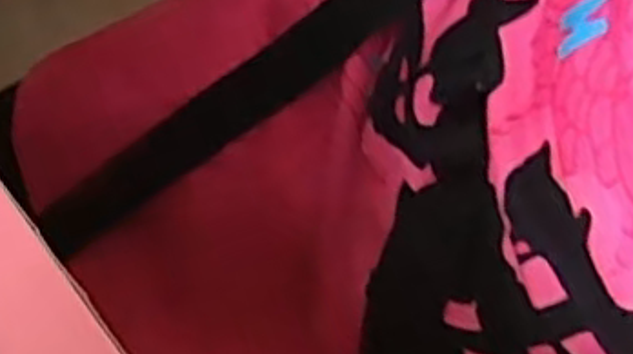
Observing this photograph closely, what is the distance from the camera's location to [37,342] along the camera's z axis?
0.293m

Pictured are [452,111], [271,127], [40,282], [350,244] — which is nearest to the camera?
[40,282]

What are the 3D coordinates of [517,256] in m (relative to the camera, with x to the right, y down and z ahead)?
(0.070, 0.028, 0.379)

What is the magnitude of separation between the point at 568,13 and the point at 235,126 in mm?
220

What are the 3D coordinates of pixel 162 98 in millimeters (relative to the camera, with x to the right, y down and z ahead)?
(-84, -43, 555)

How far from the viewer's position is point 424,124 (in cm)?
44.3

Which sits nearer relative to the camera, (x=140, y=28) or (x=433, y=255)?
(x=433, y=255)

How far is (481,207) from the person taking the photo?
40.7 cm

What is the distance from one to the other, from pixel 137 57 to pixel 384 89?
17.8 cm

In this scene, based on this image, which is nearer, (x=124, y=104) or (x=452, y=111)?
(x=452, y=111)

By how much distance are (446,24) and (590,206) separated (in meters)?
0.146

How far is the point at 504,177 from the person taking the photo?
378 mm

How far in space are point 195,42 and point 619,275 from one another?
29.6cm

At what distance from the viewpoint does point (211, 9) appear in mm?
579

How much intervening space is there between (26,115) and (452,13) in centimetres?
27.4

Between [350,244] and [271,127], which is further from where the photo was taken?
[271,127]

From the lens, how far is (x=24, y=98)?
61.3 centimetres

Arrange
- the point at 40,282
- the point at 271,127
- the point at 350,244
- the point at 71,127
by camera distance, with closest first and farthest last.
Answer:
the point at 40,282, the point at 350,244, the point at 271,127, the point at 71,127

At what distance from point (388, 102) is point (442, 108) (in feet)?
0.132

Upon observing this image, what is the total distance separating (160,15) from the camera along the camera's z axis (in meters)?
0.626

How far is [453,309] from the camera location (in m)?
0.431

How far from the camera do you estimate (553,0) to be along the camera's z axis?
37.3 cm

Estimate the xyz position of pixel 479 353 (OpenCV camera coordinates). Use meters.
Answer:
(0.065, 0.071, 0.429)
